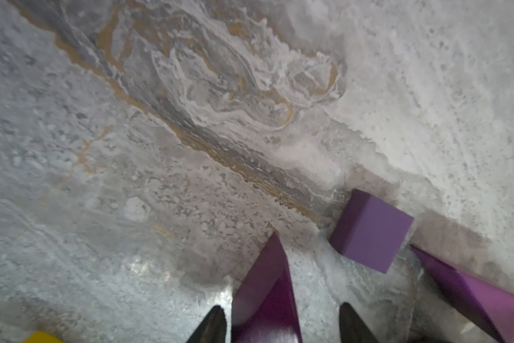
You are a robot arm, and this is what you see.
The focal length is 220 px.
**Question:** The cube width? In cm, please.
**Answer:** Best guess: 3.2 cm.

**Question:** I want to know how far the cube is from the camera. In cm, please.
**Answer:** 10.1 cm from the camera.

